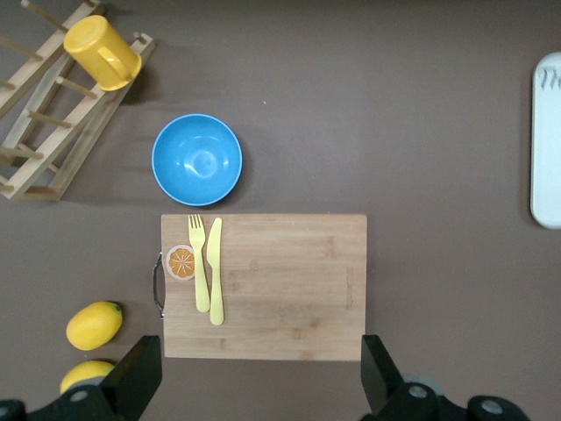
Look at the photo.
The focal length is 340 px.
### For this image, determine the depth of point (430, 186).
Around 54.3 centimetres

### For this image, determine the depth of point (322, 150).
Around 54.5 centimetres

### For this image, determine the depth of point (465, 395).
Around 55.8 centimetres

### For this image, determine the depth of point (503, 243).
Around 54.4 centimetres

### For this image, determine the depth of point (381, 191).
Around 54.6 centimetres

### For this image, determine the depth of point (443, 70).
Around 53.3 centimetres

